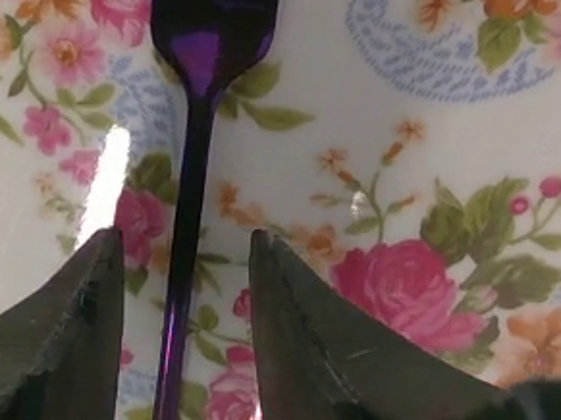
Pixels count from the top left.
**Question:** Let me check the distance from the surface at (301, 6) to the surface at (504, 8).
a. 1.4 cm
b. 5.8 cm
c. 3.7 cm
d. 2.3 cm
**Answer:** c

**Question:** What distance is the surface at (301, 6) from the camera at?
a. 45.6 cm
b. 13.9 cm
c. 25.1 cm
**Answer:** b

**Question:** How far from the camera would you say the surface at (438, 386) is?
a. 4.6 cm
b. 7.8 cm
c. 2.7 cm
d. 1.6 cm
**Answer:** b

